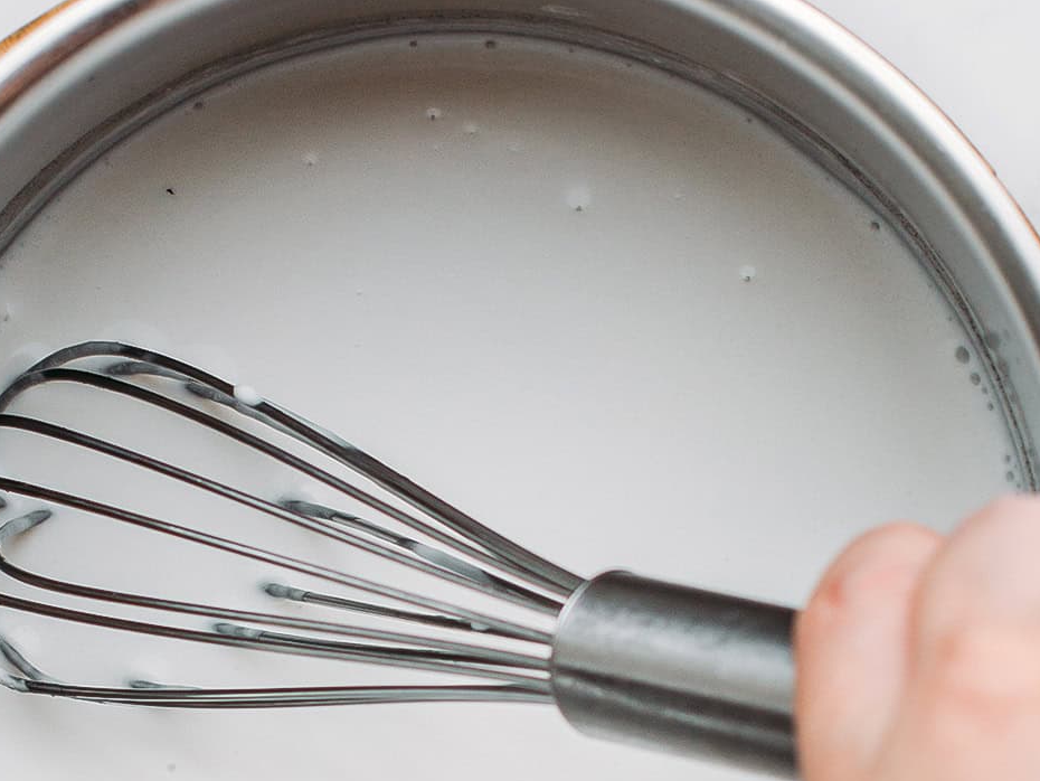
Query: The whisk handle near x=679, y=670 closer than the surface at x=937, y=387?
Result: yes
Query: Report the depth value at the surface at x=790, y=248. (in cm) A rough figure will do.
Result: 41
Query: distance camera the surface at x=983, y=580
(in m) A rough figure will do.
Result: 0.27
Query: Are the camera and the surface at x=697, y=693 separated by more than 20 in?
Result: no
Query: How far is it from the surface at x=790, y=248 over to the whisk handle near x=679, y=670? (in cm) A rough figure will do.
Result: 11
